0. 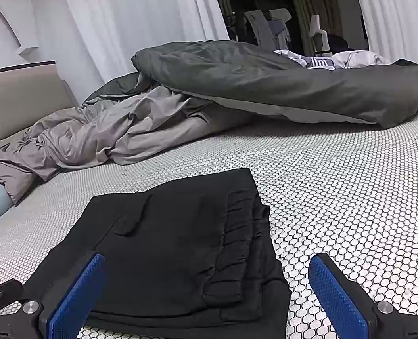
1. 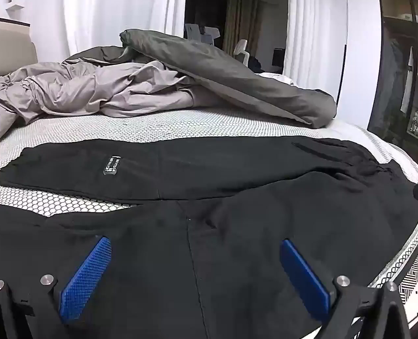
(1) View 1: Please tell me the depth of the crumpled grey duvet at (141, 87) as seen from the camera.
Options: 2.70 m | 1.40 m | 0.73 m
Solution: 0.73 m
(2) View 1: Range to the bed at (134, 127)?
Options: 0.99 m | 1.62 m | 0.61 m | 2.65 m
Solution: 0.61 m
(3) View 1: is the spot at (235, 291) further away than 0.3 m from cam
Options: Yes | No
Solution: No
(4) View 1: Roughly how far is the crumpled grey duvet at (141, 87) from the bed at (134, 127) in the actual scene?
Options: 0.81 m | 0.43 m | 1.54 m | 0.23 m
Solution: 0.23 m
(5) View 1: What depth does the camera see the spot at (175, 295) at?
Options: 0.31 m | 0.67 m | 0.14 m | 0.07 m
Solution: 0.14 m
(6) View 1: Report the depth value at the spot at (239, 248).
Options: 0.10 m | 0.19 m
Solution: 0.19 m
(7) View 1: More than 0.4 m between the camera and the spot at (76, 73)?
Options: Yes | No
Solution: Yes
